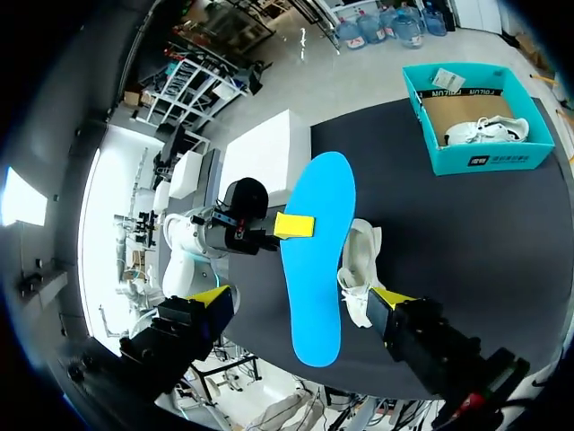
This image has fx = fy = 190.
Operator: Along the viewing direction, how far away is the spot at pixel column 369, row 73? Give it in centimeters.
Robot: About 139.8 cm
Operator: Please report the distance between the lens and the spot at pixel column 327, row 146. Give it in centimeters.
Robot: About 62.9 cm
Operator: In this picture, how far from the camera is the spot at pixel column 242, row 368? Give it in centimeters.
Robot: About 180.4 cm
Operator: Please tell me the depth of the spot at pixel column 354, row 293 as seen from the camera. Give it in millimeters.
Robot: About 373 mm
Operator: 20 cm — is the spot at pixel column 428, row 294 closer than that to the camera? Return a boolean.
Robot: False
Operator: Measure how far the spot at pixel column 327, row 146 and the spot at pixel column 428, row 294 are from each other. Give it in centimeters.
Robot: About 56.8 cm
